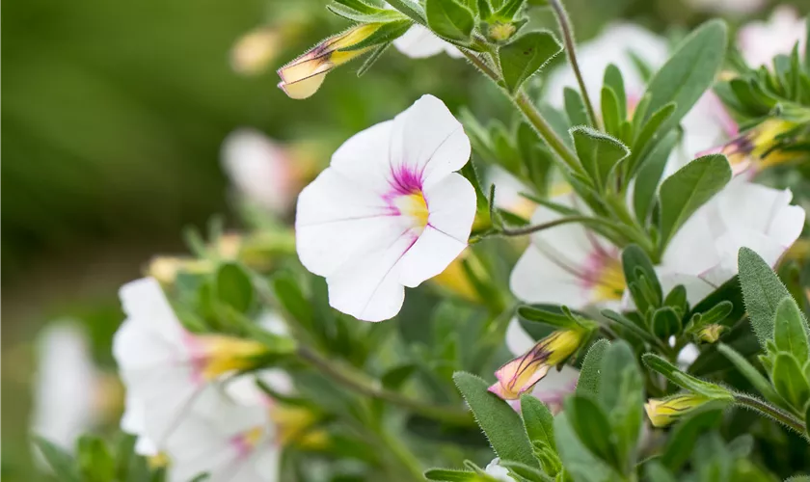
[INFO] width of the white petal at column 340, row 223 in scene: 0.015m.
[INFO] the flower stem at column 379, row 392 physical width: 0.002m.
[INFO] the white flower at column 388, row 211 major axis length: 0.030m.
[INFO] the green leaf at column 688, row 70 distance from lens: 0.193m.
